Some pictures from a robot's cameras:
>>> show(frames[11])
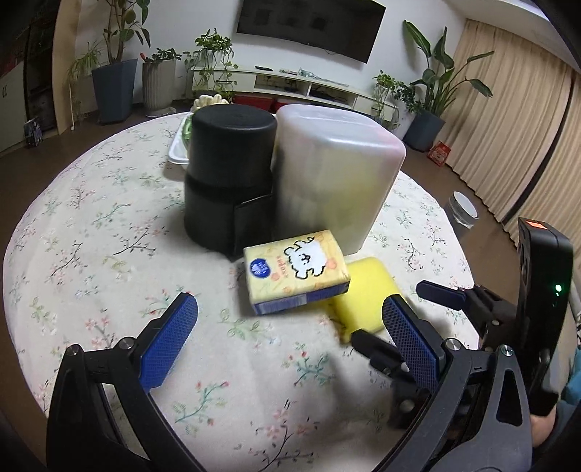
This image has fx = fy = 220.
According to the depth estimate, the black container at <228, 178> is 6.1 inches from the camera.
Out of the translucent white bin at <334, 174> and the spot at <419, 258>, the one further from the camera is the spot at <419, 258>.
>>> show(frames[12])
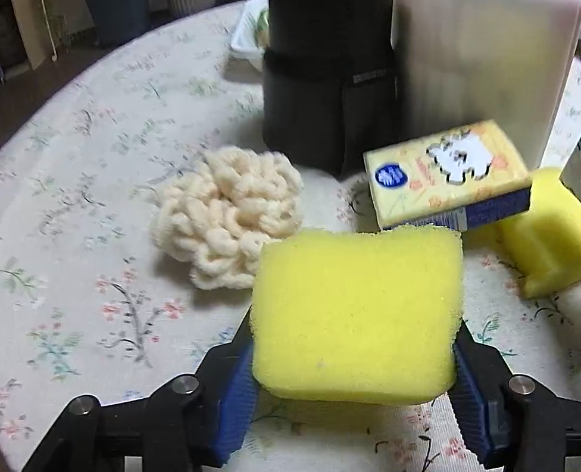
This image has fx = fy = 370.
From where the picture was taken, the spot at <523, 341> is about 5.4 inches away.
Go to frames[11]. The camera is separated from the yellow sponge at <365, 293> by 6.8 inches.
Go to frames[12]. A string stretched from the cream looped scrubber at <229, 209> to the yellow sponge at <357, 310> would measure 3.3 inches.
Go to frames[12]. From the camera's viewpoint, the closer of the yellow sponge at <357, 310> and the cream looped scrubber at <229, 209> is the yellow sponge.
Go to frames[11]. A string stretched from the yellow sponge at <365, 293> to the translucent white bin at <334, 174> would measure 3.8 inches.
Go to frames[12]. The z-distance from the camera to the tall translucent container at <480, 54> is 5.8 inches.
